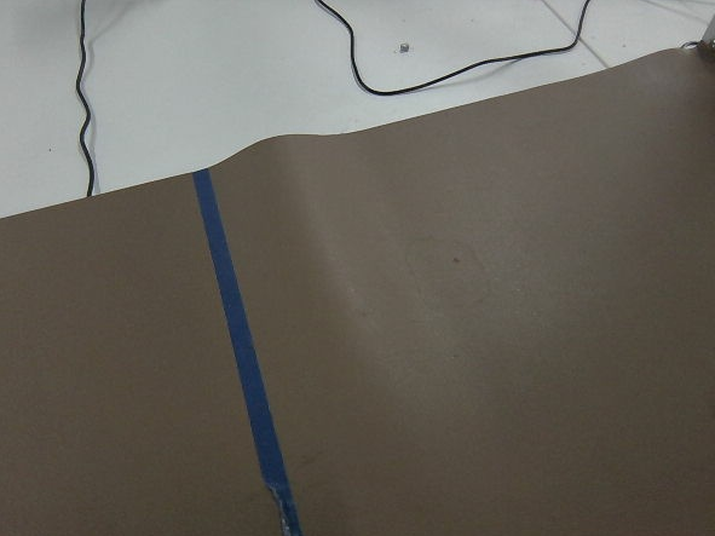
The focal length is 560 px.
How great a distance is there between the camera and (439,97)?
0.553 metres

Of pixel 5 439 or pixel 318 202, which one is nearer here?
pixel 5 439

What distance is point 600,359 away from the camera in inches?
10.63

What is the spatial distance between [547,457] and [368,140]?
217mm

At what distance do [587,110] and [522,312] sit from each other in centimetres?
17.0

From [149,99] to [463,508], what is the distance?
0.487m

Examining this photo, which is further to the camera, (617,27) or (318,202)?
(617,27)

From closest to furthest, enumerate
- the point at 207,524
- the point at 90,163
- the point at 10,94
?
the point at 207,524, the point at 90,163, the point at 10,94

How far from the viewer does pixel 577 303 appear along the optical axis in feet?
0.948

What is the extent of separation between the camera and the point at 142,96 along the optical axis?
0.561 metres

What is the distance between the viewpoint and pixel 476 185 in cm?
33.8

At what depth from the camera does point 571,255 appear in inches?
12.05

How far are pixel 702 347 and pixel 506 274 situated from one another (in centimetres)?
10.0

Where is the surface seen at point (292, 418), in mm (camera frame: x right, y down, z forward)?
(-30, 69, 258)

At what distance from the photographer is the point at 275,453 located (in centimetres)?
24.9

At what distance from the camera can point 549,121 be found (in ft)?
1.209

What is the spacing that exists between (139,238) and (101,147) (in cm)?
24.6

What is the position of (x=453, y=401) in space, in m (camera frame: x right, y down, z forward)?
(0.044, 0.062, 0.260)

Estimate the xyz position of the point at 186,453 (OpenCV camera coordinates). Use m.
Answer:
(-0.076, 0.082, 0.251)

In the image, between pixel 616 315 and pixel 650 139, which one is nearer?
pixel 616 315

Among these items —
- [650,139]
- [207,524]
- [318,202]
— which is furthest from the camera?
[650,139]

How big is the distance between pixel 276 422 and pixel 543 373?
12.8 centimetres

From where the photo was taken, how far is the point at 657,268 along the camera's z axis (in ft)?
0.983
